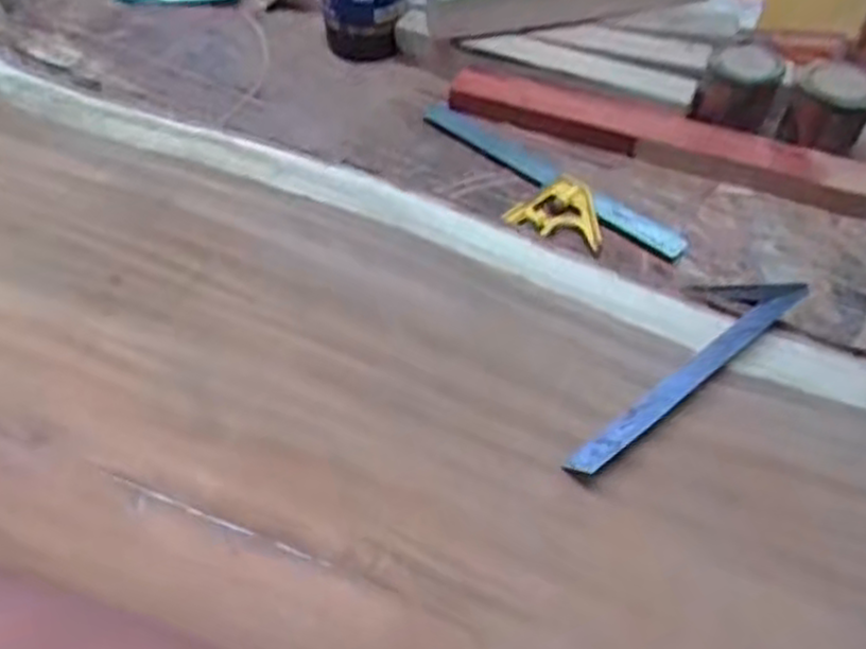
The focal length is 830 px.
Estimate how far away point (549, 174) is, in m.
0.785
